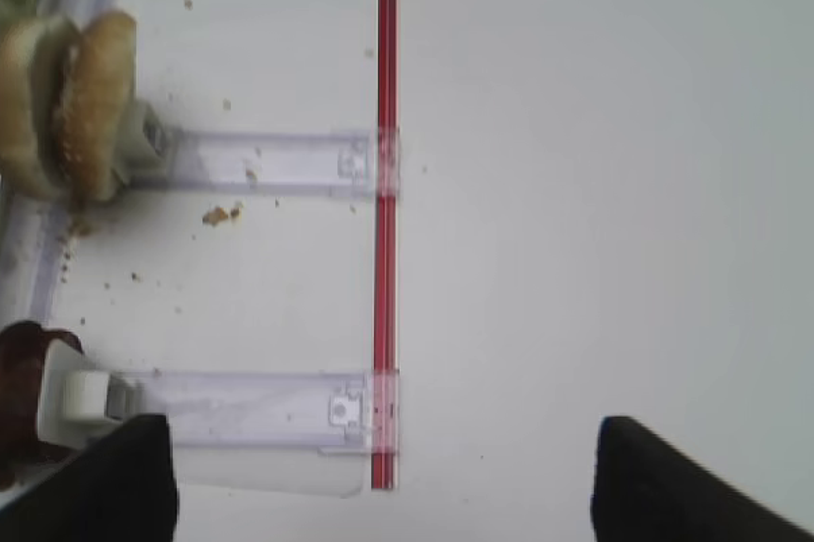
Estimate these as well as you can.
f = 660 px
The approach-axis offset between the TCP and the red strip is 230 mm.
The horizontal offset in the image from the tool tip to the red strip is 2 mm right.
